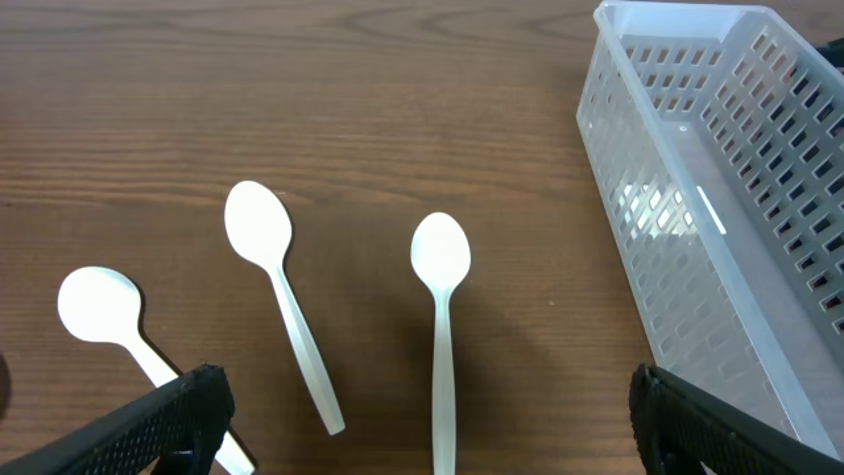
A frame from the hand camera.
Reading the image from its left edge, does the white spoon at (259, 228) come later than the white utensil at (441, 257)?
(1) no
(2) yes
1

If this photo were printed on thin paper and viewed through the back against a light, would the white spoon at (259, 228) appear to the left or right of the white utensil at (441, 257)?
(1) right
(2) left
1

